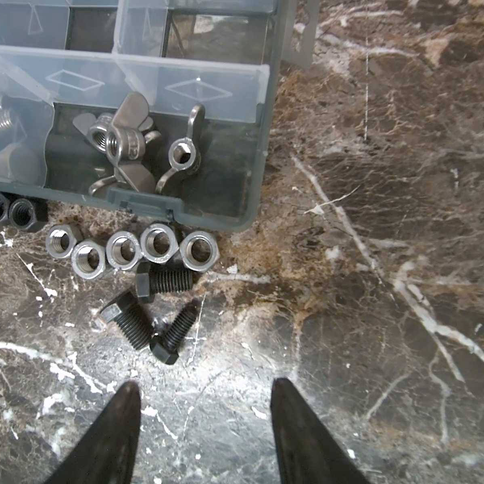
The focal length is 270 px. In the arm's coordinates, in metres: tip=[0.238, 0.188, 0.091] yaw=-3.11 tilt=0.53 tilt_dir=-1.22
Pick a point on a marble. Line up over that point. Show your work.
Marble: pixel (407, 293)
Where the gripper would land: (228, 327)
Offset right in the picture ~ 0.105 m
Offset up in the picture ~ 0.022 m
Picture right, in the arm's axes = (cos(yaw), sin(yaw)) = (cos(-3.11), sin(-3.11)) = (-1.000, -0.032)
Picture up, in the arm's axes = (-sin(yaw), cos(yaw)) = (0.032, -1.000)
Move = offset right * picture right + offset up * picture up = 0.105 * (-1.000, -0.032) + 0.022 * (0.032, -1.000) = (-0.104, -0.025) m
Target = tip + move = (0.238, 0.188) + (-0.104, -0.025) = (0.134, 0.163) m
Length of the move = sqrt((-0.104)**2 + (-0.025)**2) = 0.107 m
Lined up to begin with (within 0.02 m)? 0.107 >= 0.02, so no
